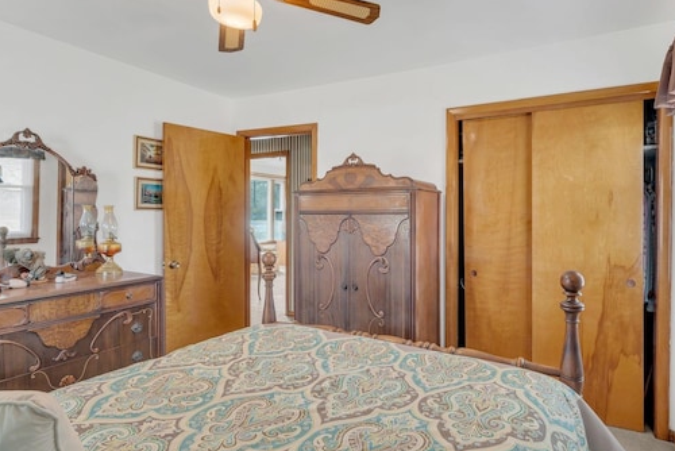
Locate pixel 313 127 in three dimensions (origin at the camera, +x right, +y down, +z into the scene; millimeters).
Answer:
(-200, -856, 3775)

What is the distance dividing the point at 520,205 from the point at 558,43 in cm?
109

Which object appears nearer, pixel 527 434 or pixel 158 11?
pixel 527 434

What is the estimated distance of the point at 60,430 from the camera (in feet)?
2.72

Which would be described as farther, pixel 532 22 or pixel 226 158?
pixel 226 158

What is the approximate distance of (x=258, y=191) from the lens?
358 inches

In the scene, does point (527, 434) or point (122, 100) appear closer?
point (527, 434)

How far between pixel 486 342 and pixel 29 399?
2.90 metres

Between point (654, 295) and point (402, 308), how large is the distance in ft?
5.21

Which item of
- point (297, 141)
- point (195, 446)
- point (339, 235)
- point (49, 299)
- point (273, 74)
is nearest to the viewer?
point (195, 446)

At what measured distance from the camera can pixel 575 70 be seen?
8.91 feet

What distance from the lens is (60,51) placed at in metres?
2.95

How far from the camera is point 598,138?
8.77ft

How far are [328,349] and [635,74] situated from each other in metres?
2.48

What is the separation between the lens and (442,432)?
42.0 inches

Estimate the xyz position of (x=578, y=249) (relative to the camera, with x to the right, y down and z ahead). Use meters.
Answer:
(1.59, 0.16, 2.73)

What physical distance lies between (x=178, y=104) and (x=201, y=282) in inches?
60.6

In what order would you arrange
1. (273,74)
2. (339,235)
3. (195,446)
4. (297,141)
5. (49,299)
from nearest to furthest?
1. (195,446)
2. (49,299)
3. (339,235)
4. (273,74)
5. (297,141)

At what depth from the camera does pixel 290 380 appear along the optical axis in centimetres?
144

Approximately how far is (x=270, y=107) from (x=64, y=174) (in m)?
1.78

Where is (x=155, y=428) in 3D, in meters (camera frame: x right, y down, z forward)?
(-0.47, 0.53, 1.13)

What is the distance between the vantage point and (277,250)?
893cm

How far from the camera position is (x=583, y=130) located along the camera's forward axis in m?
2.72
